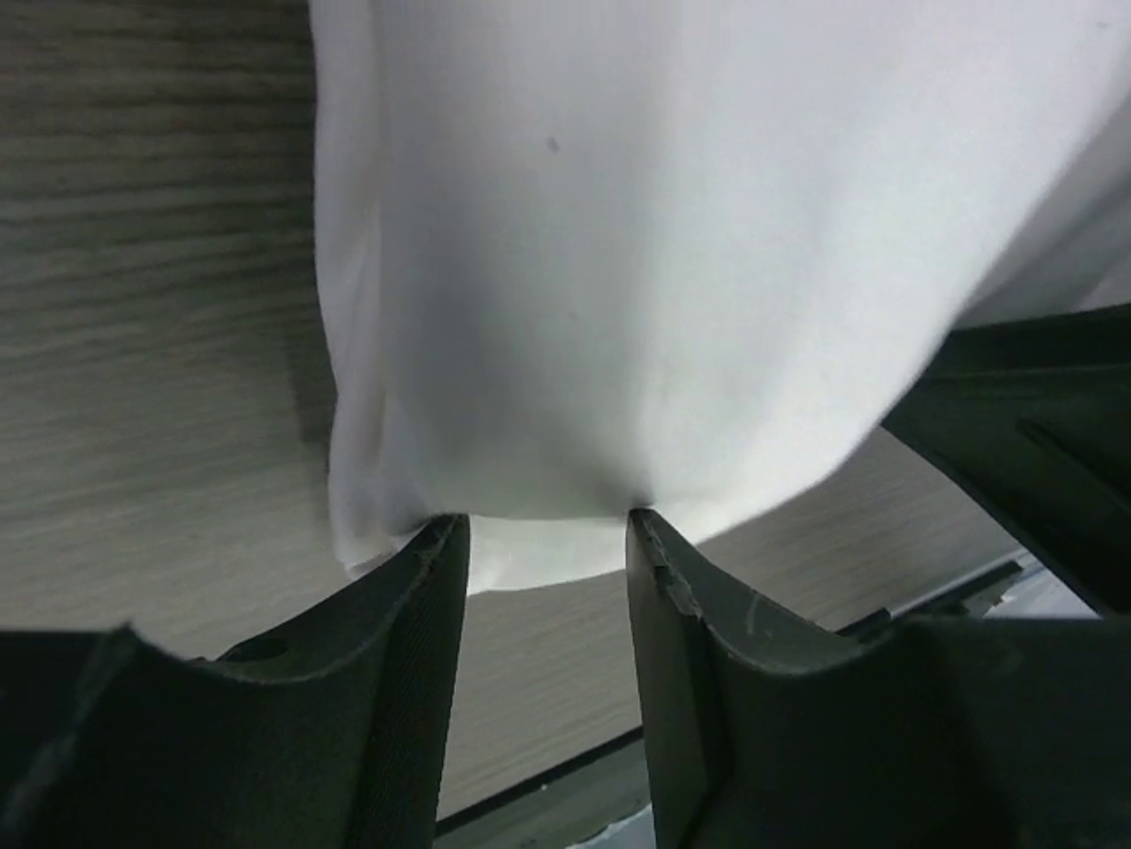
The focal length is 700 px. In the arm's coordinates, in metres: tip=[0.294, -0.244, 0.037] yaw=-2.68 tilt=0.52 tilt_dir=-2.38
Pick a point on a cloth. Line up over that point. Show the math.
Cloth: at (649, 248)
Where the gripper would land: (528, 481)
Gap right in the picture ≈ 0.029 m
Gap up in the picture ≈ 0.049 m
Picture right, in the arm's axes = (cos(yaw), sin(yaw)) = (cos(-2.68), sin(-2.68)) = (-0.895, -0.445)
Picture up, in the arm's axes = (-sin(yaw), cos(yaw)) = (0.445, -0.895)
Move = gap right × picture right + gap up × picture up = 0.029 × (-0.895, -0.445) + 0.049 × (0.445, -0.895) = (-0.004, -0.057) m
New position = tip + move = (0.294, -0.244) + (-0.004, -0.057) = (0.290, -0.301) m
Distance to move = √((-0.004)² + (-0.057)²) = 0.057 m
Lined up to begin with (within 0.02 m)? 0.057 ≥ 0.02, so no
